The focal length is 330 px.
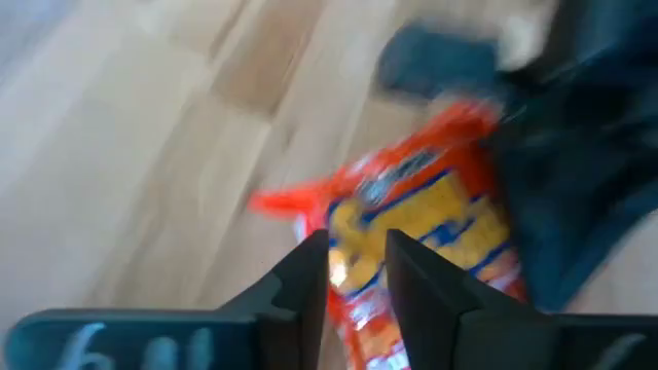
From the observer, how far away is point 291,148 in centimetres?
18.1

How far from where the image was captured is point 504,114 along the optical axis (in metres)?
0.145

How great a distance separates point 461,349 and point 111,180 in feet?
0.520

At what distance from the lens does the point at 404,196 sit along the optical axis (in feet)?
0.477

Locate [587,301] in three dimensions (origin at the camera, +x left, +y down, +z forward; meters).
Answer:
(-0.153, 0.068, 0.197)

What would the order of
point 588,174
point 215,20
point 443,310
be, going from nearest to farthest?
point 443,310, point 588,174, point 215,20

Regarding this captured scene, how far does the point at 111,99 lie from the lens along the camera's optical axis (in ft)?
0.539

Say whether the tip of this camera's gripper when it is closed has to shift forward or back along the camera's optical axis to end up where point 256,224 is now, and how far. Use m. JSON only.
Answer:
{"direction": "forward", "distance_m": 0.053}

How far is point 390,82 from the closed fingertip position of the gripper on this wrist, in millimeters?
62

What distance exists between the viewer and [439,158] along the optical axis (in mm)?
152

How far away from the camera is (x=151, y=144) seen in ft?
0.532

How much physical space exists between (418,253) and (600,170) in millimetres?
102

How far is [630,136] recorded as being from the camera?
0.128 meters

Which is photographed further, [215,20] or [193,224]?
[215,20]

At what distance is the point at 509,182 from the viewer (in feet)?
0.486

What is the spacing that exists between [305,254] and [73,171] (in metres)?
0.130

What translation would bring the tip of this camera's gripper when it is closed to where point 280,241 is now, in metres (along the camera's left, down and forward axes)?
(0.035, 0.007, 0.053)

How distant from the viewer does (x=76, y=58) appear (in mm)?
167

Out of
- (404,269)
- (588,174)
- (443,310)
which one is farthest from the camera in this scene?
(588,174)

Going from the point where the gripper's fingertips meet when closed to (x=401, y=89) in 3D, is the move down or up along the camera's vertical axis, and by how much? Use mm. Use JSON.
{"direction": "up", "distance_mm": 56}

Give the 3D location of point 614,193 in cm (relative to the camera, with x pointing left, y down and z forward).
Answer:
(-11.7, 0.2, 13.6)

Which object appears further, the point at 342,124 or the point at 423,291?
the point at 342,124

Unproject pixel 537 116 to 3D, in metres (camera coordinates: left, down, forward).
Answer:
(-0.083, -0.029, 0.134)

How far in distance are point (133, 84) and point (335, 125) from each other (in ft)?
0.355

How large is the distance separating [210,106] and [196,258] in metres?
0.080

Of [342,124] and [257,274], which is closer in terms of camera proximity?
[257,274]

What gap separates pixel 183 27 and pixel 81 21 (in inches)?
1.96
